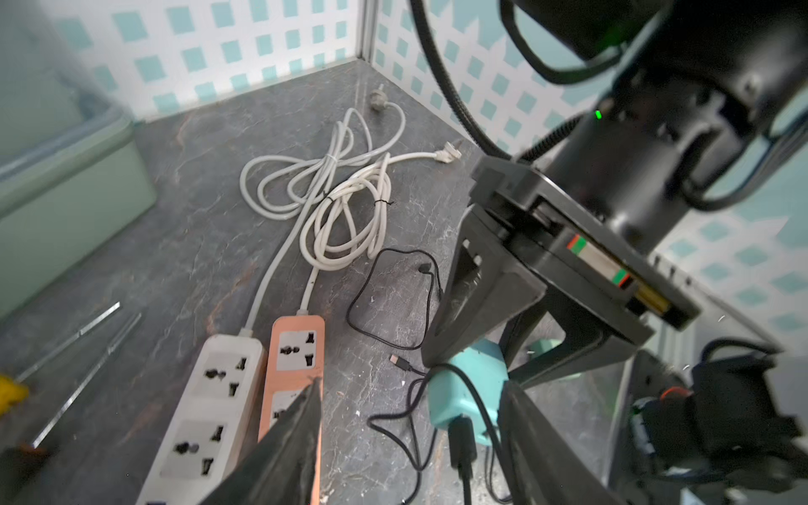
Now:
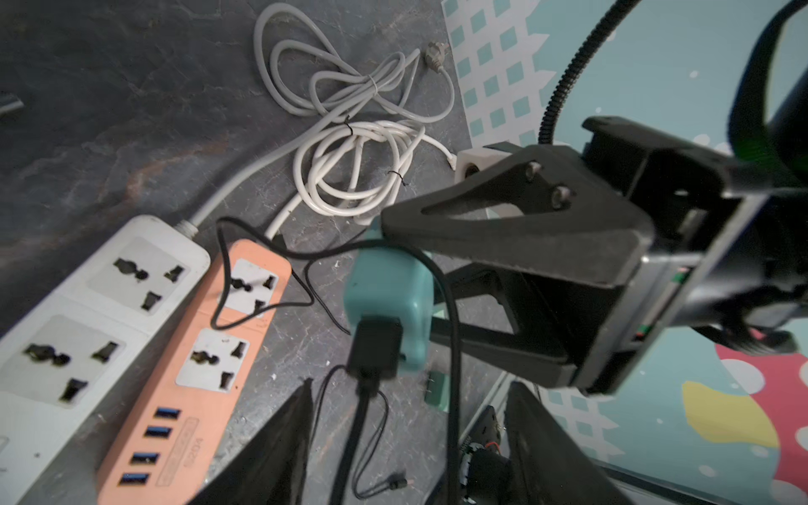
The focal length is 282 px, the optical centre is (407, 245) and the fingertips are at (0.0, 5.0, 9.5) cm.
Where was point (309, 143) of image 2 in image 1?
[305, 229]
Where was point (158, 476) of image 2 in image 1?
out of view
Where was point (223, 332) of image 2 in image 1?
[289, 389]
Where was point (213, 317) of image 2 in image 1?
[278, 382]
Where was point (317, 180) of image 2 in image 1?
[322, 249]
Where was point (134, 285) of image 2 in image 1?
[219, 383]
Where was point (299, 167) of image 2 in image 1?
[305, 248]
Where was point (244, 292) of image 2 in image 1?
[294, 354]
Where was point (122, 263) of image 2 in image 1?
[209, 373]
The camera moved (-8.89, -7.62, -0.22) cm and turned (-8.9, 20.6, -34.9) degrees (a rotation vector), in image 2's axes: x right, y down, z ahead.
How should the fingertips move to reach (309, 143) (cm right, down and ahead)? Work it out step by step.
Same point in image 1: (305, 229)
Lens distortion: small
With the camera's turn undone = (305, 229) rotated by (8.9, -20.6, 34.9) degrees = (219, 72)
Parallax in x = 219 - 309 = -90 px
Pixels from centre = 219 - 407 = -188 px
Depth = (focal length · move right - pixels from centre · move ahead) / parallax = (282 · (-8.89) - (-188) · (-0.22)) / (-90) = (-2506.98 - 41.36) / (-90) = -2548.34 / (-90) = 28.3 cm
Right of the camera ≈ -9.9 cm
Down from the camera ≈ -9.5 cm
Offset = (right, down, depth) - fingertips = (-9.9, -9.5, 28.3) - (0.0, 5.0, 9.5) = (-9.9, -14.5, 18.8) cm
Would closing now pinch that exact spot? no
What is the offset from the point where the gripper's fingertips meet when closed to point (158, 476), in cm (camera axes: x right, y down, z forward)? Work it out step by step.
Same point in image 1: out of view, so can't triangulate
Depth ≈ 16.4 cm
Right of the camera ≈ -14.5 cm
Down from the camera ≈ 12.6 cm
Offset = (right, down, depth) - fingertips = (-14.5, 12.6, 16.4) - (0.0, 5.0, 9.5) = (-14.5, 7.6, 6.9) cm
Would closing now pinch that exact spot? no
